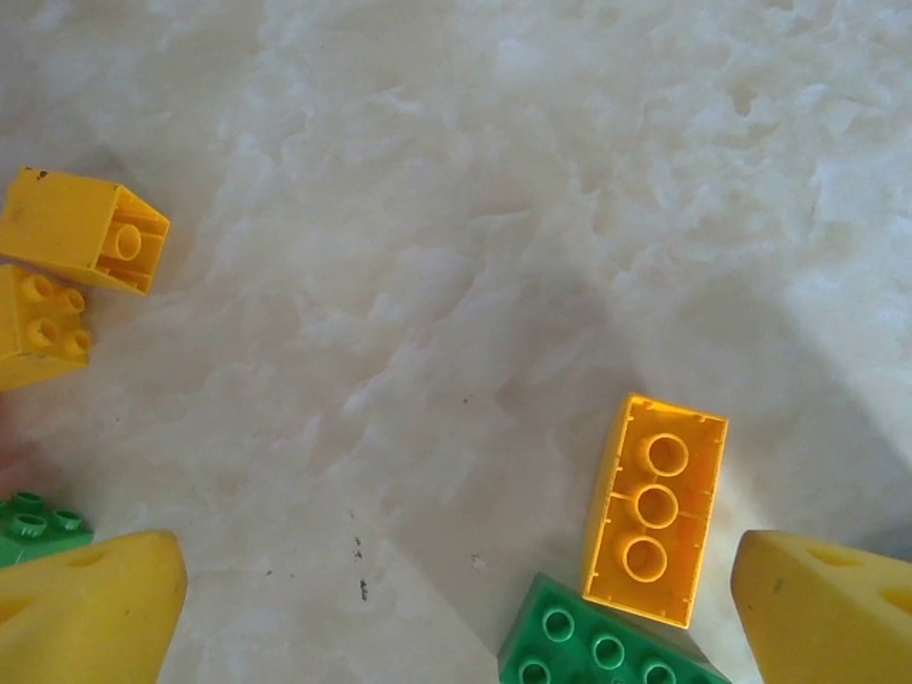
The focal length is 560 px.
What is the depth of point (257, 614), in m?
0.19
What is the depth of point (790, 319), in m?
0.20
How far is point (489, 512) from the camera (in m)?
0.19
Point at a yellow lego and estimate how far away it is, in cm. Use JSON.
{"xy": [83, 228], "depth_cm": 18.6}
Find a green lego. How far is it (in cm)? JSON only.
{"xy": [565, 640], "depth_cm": 16.2}
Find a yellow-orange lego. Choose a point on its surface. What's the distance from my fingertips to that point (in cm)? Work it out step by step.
Where the fingertips would meet: at (460, 559), depth: about 9.3 cm
Yellow-orange lego: at (650, 512), depth: about 17.3 cm
Forward = object depth - fingertip depth = 17.3 - 9.3 = 8.0 cm
Right of the fingertips: about 6.0 cm
Down from the fingertips: about 1.6 cm
Total distance = sqrt(forward^2 + right^2 + down^2) = sqrt(8.0^2 + 6.0^2 + 1.6^2) = 10.1 cm
